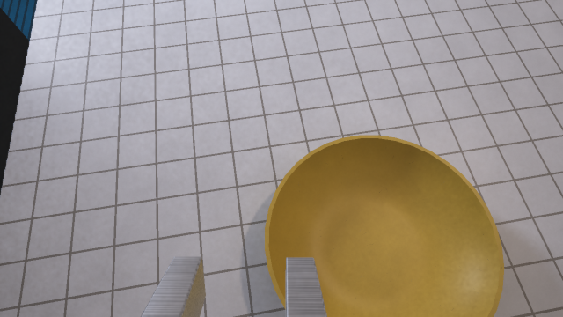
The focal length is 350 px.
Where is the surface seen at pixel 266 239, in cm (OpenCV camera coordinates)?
(-1.0, 5.7, 24.7)

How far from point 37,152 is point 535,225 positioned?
1.405 ft

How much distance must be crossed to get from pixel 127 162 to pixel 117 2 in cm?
20.6

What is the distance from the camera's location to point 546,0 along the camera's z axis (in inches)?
15.72

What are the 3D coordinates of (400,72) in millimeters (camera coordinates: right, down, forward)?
(120, -86, 354)

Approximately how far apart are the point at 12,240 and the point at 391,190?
307mm

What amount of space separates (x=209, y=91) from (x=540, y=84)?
0.325 metres

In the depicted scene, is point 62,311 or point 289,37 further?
point 289,37

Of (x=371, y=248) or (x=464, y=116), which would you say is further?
(x=464, y=116)

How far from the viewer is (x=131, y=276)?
10.56 inches

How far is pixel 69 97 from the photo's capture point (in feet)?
1.118

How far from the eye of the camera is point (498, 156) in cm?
31.3

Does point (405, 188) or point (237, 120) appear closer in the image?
point (405, 188)

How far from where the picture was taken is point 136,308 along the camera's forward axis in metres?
0.258

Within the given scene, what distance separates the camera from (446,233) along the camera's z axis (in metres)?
0.272

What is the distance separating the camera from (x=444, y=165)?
0.273m

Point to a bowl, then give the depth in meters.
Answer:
[386,232], 0.279 meters

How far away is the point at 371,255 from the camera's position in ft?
0.890
